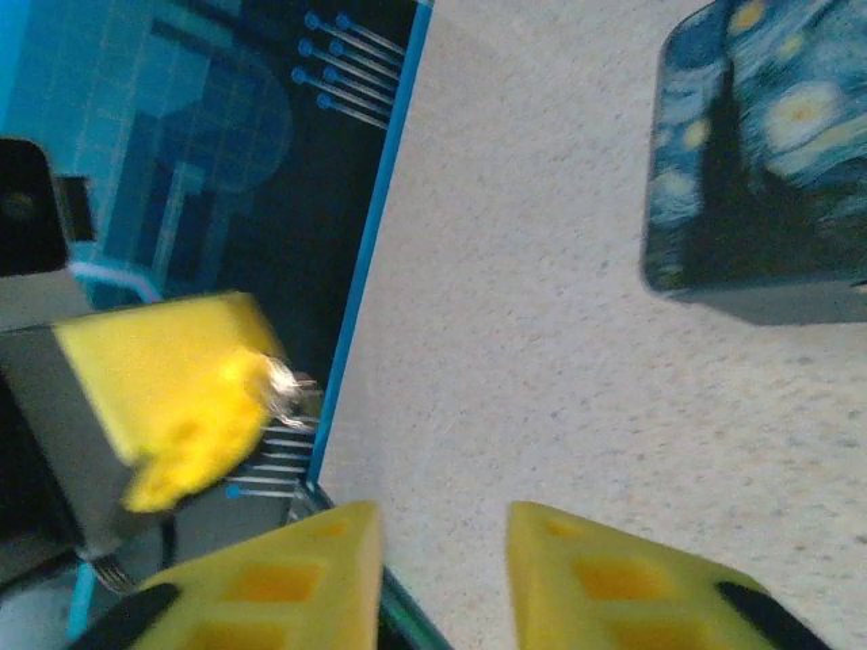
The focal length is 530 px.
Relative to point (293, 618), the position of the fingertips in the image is higher.
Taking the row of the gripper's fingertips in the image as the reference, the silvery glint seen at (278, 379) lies above it.
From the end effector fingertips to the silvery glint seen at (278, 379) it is 2.3 inches.
